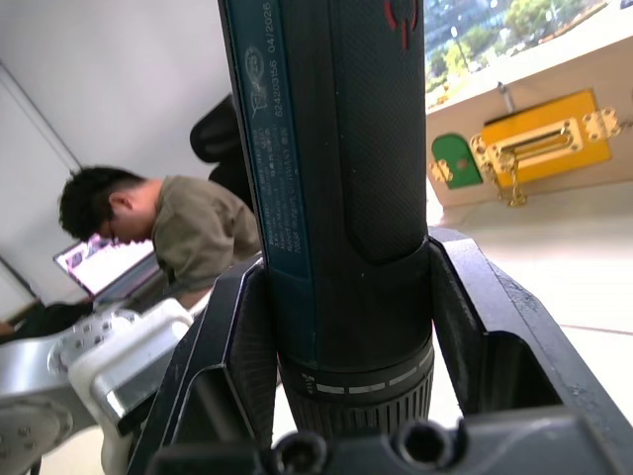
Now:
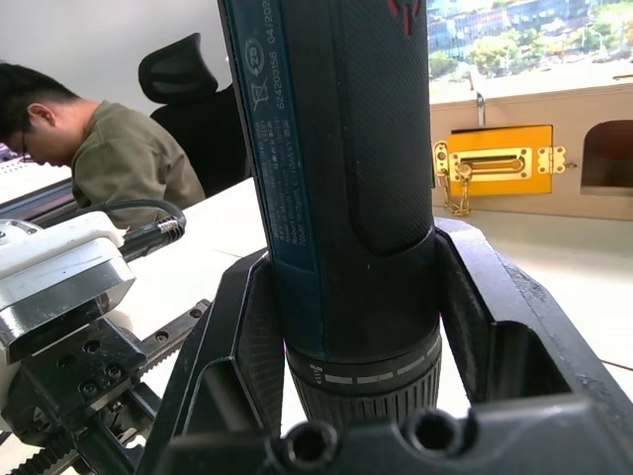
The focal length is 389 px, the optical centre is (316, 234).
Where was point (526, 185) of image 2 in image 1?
[581, 157]
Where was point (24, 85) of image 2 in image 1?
[103, 181]
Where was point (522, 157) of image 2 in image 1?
[567, 130]
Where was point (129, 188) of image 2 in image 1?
[201, 249]
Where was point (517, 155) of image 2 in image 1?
[561, 130]
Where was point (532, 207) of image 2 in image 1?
[595, 178]
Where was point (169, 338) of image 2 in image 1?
hidden
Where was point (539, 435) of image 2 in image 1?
on the gripper
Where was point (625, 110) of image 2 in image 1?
out of view
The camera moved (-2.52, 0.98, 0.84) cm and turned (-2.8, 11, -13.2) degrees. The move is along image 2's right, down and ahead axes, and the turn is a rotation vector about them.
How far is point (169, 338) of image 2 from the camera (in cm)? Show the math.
Match in image 1: hidden, so can't triangulate
Depth by eye ≈ 16.9 cm
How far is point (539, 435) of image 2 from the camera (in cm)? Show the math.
Match in image 1: it moves with the camera, so can't triangulate
Depth by eye ≈ 4.4 cm
